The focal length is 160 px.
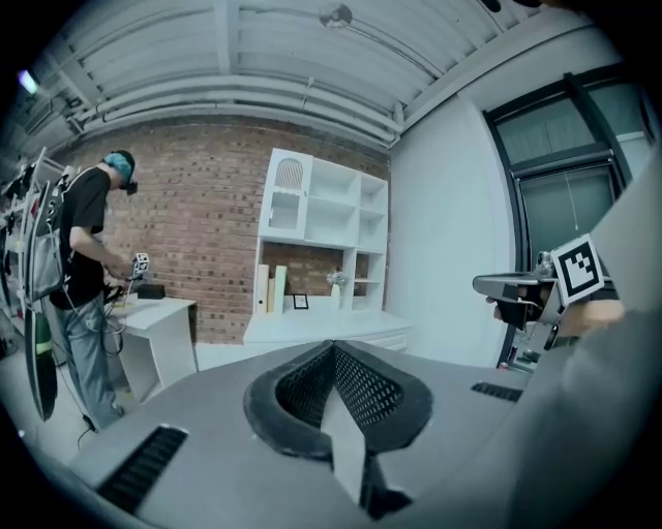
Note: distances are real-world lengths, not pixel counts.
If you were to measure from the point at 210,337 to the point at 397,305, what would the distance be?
1.79 m

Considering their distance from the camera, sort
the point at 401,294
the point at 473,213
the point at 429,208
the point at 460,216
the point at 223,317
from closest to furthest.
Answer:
the point at 473,213, the point at 460,216, the point at 223,317, the point at 429,208, the point at 401,294

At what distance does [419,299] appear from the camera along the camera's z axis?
130.1cm

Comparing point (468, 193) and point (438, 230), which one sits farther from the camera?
point (438, 230)

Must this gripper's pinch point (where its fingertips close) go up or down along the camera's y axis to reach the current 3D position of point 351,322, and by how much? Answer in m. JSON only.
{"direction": "down", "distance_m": 0.319}

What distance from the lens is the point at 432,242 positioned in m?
1.20

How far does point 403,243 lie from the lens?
1.51m

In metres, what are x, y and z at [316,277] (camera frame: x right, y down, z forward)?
(-0.143, 0.122, 1.389)

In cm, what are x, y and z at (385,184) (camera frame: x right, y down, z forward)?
(48.5, -72.5, 129.4)

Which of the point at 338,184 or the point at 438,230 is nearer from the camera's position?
the point at 438,230

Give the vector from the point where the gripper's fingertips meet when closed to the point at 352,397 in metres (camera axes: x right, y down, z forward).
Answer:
(0.005, 0.030, -0.030)

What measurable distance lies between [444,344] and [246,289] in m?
1.66

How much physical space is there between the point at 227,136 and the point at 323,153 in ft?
3.12

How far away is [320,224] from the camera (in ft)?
4.36

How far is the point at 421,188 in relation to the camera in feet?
4.26

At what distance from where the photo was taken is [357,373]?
0.261ft

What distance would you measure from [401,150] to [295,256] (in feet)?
5.61

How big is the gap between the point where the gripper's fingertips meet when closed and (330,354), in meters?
0.02

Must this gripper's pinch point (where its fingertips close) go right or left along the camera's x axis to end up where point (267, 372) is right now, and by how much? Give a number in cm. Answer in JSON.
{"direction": "left", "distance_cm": 4.0}

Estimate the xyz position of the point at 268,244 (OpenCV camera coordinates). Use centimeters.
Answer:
(-52.6, -16.2, 123.7)

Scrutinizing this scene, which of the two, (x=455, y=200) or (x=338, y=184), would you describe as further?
(x=338, y=184)

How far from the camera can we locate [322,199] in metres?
1.09

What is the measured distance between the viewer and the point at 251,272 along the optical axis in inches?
47.04

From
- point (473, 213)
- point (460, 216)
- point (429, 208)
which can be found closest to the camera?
point (473, 213)

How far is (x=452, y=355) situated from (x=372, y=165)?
201.8 centimetres

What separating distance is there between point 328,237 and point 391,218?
83.8cm

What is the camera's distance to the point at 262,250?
1.17 metres
